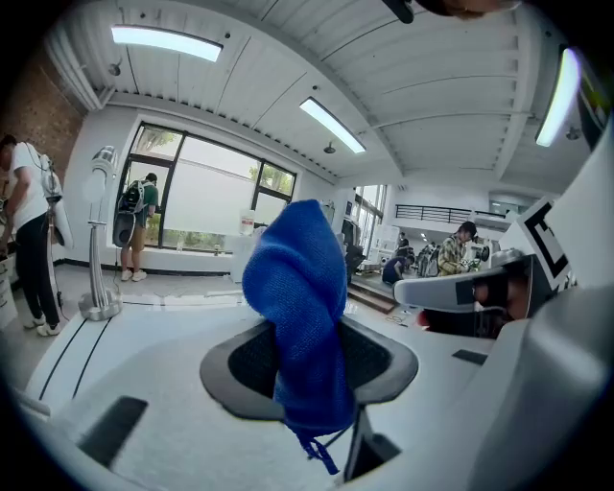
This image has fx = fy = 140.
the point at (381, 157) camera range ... 244 centimetres
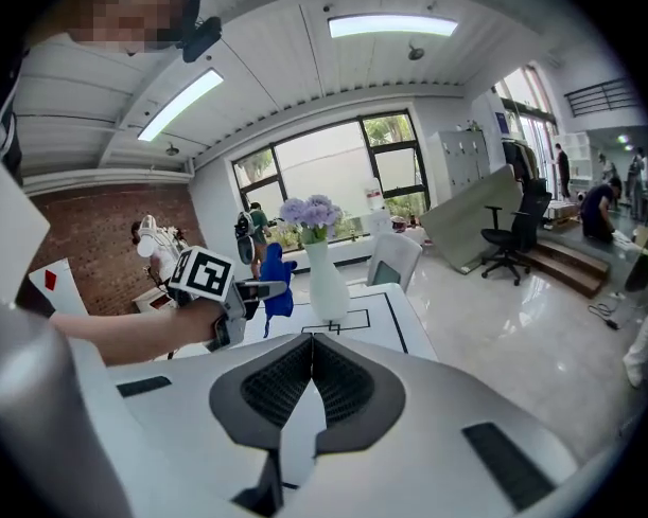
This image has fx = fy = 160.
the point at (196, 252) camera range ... 18 centimetres
